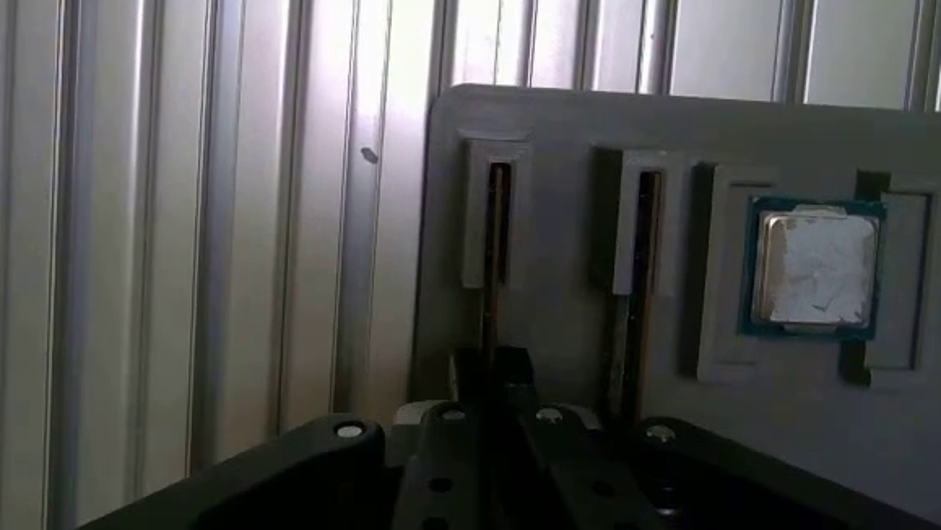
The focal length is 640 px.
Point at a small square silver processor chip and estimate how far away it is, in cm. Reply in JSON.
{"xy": [816, 251], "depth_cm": 16.5}
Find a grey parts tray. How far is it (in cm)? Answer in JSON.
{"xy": [857, 410], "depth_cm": 18.0}
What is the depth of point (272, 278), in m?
0.180
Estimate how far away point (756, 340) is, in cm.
17.0
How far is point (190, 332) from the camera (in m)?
0.179
